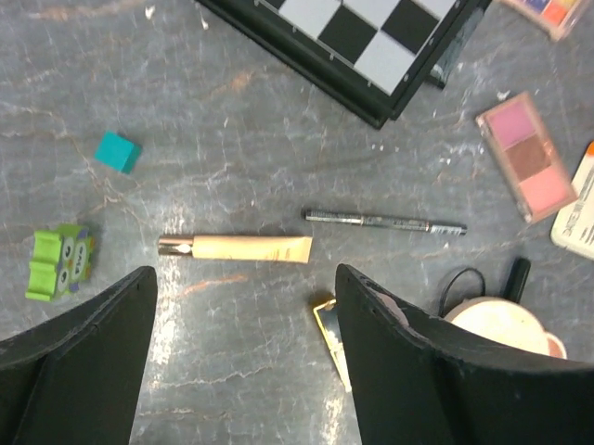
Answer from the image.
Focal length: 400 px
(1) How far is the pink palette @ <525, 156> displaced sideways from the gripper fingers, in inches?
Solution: It's 9.5 in right.
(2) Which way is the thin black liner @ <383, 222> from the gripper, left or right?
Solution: Right, no doubt.
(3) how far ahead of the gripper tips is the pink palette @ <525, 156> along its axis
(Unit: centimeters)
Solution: It's 18.2 cm.
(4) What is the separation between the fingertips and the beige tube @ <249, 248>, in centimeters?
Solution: Distance is 18.0 cm.
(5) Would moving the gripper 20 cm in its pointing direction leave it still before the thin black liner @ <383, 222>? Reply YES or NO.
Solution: NO
